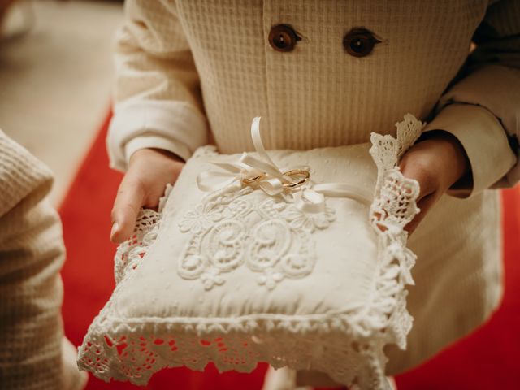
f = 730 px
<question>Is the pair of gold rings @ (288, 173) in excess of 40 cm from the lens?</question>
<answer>Yes.</answer>
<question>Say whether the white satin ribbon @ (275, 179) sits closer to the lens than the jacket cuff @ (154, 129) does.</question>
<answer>Yes.</answer>
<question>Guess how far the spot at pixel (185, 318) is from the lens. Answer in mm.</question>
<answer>462 mm.</answer>
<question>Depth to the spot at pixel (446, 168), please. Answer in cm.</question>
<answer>52.2 cm.</answer>
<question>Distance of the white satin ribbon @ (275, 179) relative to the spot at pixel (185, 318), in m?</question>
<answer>0.116 m.</answer>
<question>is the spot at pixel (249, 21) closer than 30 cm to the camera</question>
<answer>No.</answer>
